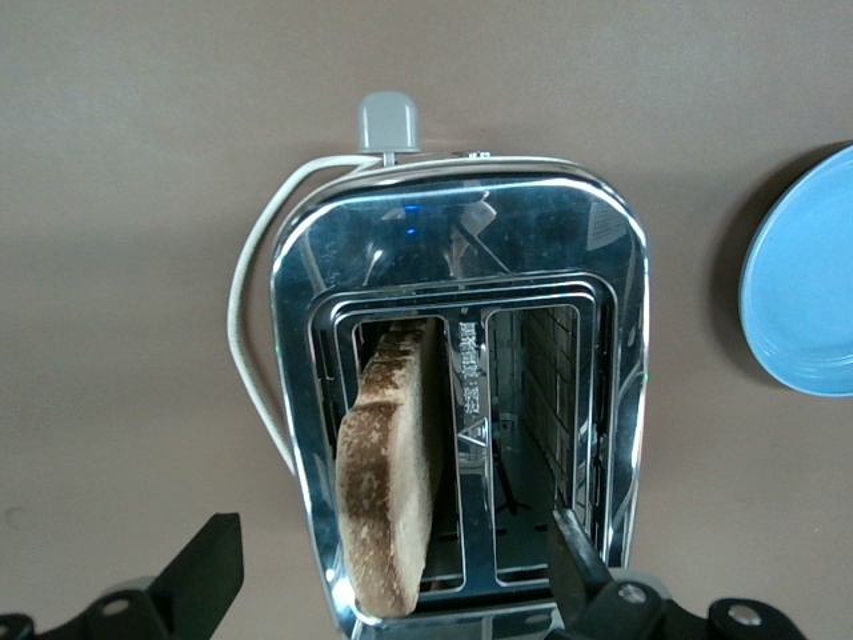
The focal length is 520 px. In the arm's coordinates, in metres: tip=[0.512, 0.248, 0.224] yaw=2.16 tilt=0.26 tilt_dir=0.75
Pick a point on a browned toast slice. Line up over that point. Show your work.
Browned toast slice: pixel (392, 466)
Spot straight below the gripper: (398, 496)
Gap right in the picture ≈ -0.002 m
Gap up in the picture ≈ 0.009 m
Picture right, in the arm's axes = (cos(yaw), sin(yaw)) = (cos(2.16), sin(2.16)) = (-0.556, 0.831)
Picture up, in the arm's axes = (-sin(yaw), cos(yaw)) = (-0.831, -0.556)
Move = gap right * picture right + gap up * picture up = -0.002 * (-0.556, 0.831) + 0.009 * (-0.831, -0.556) = (-0.006, -0.007) m
Goal = tip + move = (0.512, 0.248) + (-0.006, -0.007) = (0.506, 0.241) m
Length of the move = sqrt((-0.006)^2 + (-0.007)^2) = 0.009 m
Lined up before moving (within 0.02 m)? 0.009 < 0.02, so yes
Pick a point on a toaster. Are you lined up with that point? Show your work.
Toaster: pixel (441, 228)
Spot straight below the gripper: (398, 496)
Gap right in the picture ≈ 0.018 m
Gap up in the picture ≈ 0.083 m
Picture right, in the arm's axes = (cos(yaw), sin(yaw)) = (cos(2.16), sin(2.16)) = (-0.556, 0.831)
Picture up, in the arm's axes = (-sin(yaw), cos(yaw)) = (-0.831, -0.556)
Move = gap right * picture right + gap up * picture up = 0.018 * (-0.556, 0.831) + 0.083 * (-0.831, -0.556) = (-0.079, -0.031) m
Goal = tip + move = (0.512, 0.248) + (-0.079, -0.031) = (0.433, 0.217) m
Length of the move = sqrt((-0.079)^2 + (-0.031)^2) = 0.085 m
Lined up (within 0.02 m)? 0.085 >= 0.02, so no
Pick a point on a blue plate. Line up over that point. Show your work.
Blue plate: pixel (801, 299)
Spot straight below the gripper: (398, 496)
Gap right in the picture ≈ 0.306 m
Gap up in the picture ≈ -0.008 m (as if seen from straight overhead; perspective puts the point's pixel above the landing spot)
Picture right, in the arm's axes = (cos(yaw), sin(yaw)) = (cos(2.16), sin(2.16)) = (-0.556, 0.831)
Picture up, in the arm's axes = (-sin(yaw), cos(yaw)) = (-0.831, -0.556)
Move = gap right * picture right + gap up * picture up = 0.306 * (-0.556, 0.831) + (-0.008) * (-0.831, -0.556) = (-0.163, 0.259) m
Goal = tip + move = (0.512, 0.248) + (-0.163, 0.259) = (0.349, 0.507) m
Length of the move = sqrt((-0.163)^2 + 0.259^2) = 0.306 m
Lined up before moving (within 0.02 m)? 0.306 >= 0.02, so no
